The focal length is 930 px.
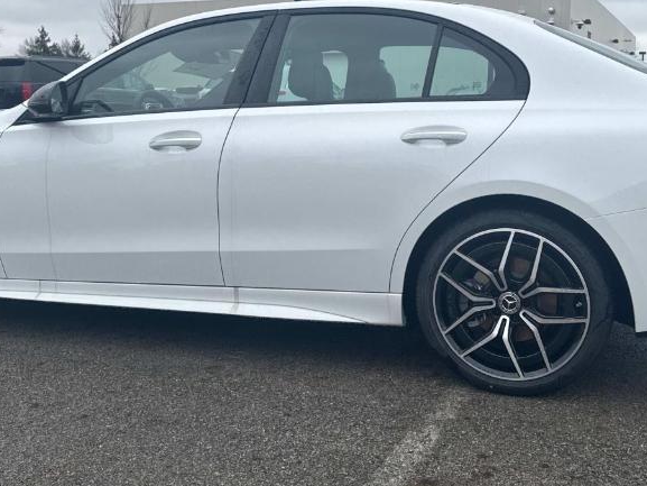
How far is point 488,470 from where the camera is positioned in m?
2.98

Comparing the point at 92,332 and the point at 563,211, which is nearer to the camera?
the point at 563,211

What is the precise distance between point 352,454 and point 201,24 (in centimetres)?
214

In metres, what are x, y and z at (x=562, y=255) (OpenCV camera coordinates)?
(0.89, 0.05, 3.47)

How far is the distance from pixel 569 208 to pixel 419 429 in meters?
0.98

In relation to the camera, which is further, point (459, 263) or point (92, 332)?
point (92, 332)

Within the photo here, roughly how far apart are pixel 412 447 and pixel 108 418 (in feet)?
3.73

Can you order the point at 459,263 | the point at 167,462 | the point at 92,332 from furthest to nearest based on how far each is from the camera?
1. the point at 92,332
2. the point at 459,263
3. the point at 167,462

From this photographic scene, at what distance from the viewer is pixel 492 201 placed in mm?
3561

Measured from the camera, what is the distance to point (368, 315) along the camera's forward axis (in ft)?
12.5

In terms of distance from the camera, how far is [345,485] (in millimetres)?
2894

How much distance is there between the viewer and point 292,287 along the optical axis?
3.91 m

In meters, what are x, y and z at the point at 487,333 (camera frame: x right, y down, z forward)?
(0.64, 0.35, 3.65)

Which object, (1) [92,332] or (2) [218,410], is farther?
(1) [92,332]

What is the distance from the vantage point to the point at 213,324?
4771mm

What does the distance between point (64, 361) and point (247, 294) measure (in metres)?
0.90

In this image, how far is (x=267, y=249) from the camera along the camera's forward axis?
3.91 m

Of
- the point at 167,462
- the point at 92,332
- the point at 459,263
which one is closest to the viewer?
the point at 167,462

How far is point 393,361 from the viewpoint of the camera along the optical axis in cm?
411

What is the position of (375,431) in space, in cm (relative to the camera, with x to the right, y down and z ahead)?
(18, 67, 332)

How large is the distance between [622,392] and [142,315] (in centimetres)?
248

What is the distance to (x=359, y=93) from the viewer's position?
12.6 feet

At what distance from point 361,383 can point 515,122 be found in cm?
123
